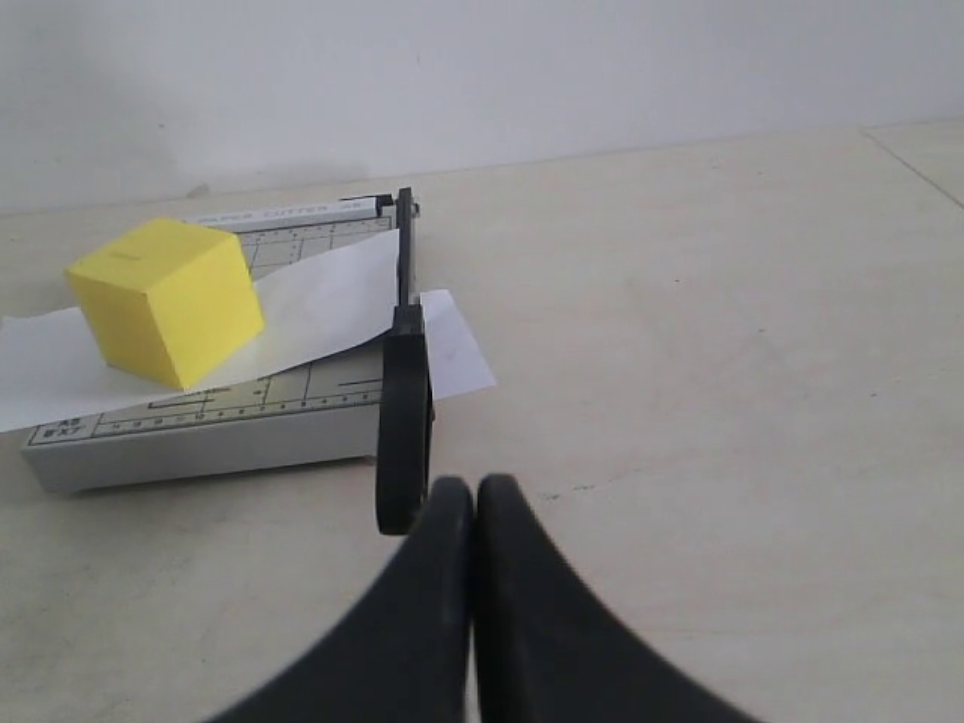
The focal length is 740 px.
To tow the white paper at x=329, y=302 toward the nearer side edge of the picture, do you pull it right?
No.
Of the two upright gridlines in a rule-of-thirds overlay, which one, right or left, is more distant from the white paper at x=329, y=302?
Right.
